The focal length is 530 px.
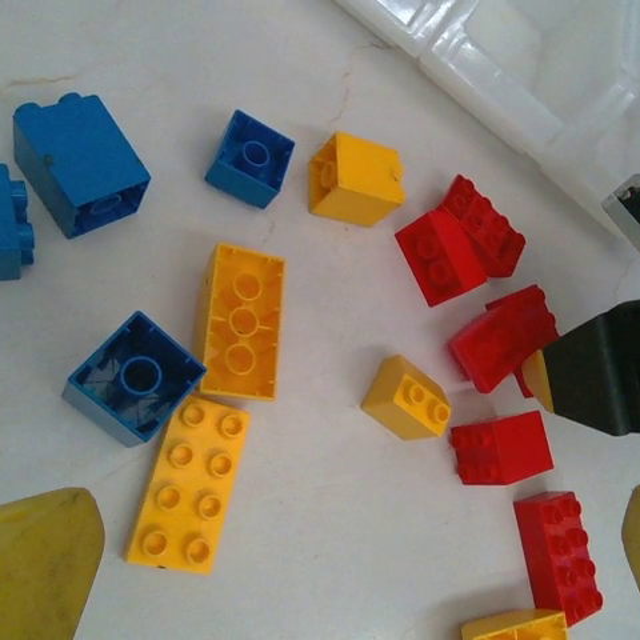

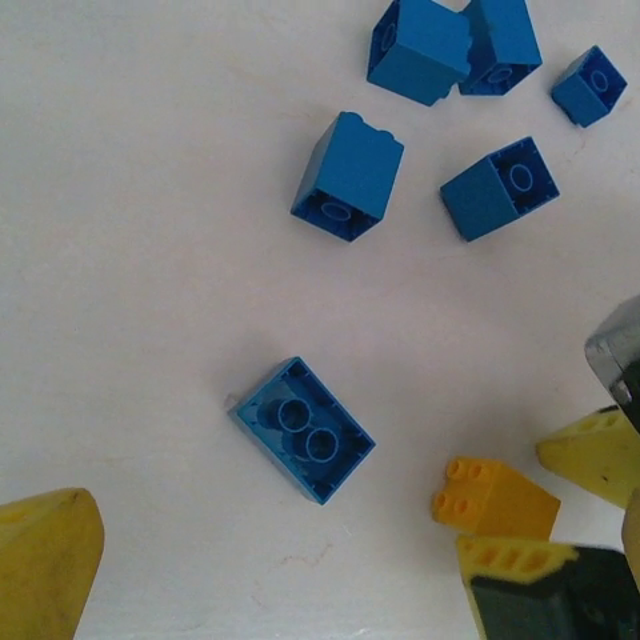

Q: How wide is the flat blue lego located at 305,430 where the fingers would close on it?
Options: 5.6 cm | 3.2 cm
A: 3.2 cm
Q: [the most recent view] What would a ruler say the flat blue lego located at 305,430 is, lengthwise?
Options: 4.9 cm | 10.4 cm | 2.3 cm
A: 4.9 cm
